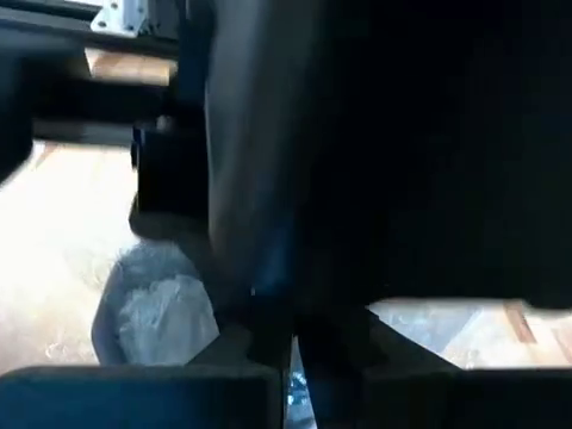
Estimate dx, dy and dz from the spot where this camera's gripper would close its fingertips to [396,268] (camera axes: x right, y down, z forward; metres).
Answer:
(0.012, -0.013, -0.058)

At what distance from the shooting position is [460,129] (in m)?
0.041

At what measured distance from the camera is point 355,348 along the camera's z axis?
6.4 cm

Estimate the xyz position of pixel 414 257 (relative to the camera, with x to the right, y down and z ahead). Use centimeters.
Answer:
(1.6, 0.6, 5.0)

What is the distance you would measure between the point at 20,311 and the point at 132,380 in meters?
0.232

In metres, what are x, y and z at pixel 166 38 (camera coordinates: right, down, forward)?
(-0.140, -0.204, 0.438)

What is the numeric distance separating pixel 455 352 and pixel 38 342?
25.8 centimetres

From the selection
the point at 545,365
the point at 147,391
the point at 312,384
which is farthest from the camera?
the point at 545,365

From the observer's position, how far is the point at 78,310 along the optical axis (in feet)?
0.724

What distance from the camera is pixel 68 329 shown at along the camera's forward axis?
212mm

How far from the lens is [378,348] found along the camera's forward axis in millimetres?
64

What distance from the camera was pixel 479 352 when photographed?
267 mm

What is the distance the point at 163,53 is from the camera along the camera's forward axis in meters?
0.432

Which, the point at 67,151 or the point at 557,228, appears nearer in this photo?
the point at 557,228

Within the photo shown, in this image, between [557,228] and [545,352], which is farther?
[545,352]

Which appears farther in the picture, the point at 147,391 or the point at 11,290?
the point at 11,290

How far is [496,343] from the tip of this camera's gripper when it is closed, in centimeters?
22.9

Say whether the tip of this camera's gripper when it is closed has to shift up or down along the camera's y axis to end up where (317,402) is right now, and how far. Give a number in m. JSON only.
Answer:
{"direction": "down", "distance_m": 0.020}

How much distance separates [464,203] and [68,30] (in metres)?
0.491

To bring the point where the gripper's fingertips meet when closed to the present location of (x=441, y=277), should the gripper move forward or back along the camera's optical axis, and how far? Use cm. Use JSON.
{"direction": "back", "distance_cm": 5.9}

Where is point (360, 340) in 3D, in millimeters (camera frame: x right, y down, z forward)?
(13, 22, 67)

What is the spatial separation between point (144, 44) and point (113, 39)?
3.4 centimetres

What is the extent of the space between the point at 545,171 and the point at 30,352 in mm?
243

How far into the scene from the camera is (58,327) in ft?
0.695

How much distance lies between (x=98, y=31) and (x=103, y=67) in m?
0.048

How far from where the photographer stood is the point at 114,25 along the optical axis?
1.379 feet

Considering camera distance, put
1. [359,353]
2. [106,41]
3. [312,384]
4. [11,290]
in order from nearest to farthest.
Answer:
[359,353]
[312,384]
[11,290]
[106,41]
